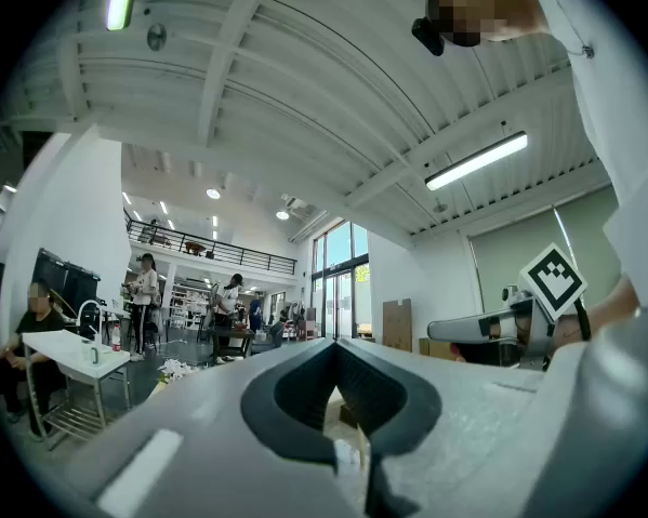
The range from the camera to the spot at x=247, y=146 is 57 in.
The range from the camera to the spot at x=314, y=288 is 263 in.
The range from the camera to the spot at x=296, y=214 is 266 in.
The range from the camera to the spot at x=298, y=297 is 280 in.
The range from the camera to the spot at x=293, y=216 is 301 in.
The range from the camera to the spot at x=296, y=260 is 312 in.
